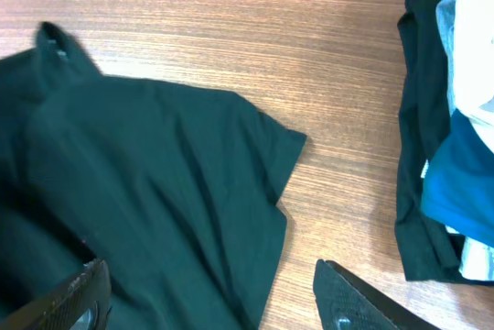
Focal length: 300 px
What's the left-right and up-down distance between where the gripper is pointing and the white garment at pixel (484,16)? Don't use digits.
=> right: sixteen centimetres, up: eight centimetres
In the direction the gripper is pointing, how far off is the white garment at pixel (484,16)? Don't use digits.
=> thirteen centimetres
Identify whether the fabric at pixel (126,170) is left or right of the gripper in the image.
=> left
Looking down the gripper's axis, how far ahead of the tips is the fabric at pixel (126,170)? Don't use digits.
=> twenty-three centimetres
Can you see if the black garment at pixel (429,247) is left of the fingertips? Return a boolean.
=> false
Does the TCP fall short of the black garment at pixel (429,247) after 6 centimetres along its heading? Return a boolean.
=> true
